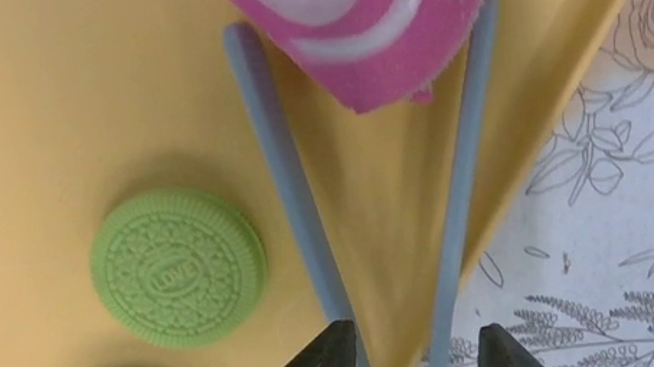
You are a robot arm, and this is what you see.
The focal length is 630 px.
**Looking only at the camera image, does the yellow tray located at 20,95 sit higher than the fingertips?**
yes

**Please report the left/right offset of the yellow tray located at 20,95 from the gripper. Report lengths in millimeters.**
left: 99 mm

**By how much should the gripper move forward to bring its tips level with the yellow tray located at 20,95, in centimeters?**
about 5 cm

